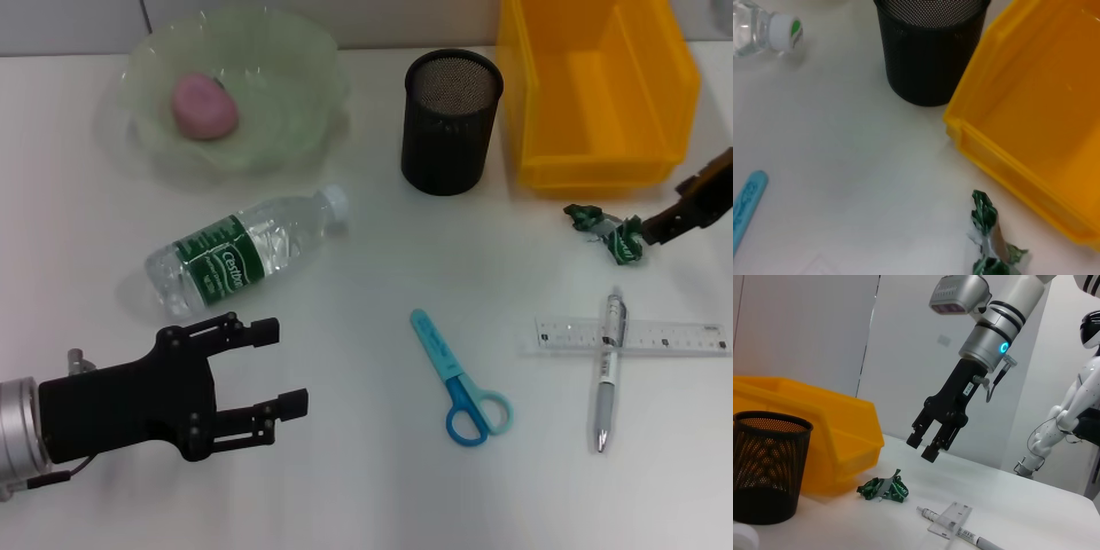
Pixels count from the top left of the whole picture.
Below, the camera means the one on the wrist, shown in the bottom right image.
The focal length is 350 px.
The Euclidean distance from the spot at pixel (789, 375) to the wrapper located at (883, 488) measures 31 centimeters.
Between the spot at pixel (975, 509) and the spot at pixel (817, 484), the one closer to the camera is the spot at pixel (817, 484).
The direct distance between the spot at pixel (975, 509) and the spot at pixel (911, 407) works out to 39 centimeters.
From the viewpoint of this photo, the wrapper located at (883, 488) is 50 centimeters away.
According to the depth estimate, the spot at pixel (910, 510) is 49 centimeters from the camera.
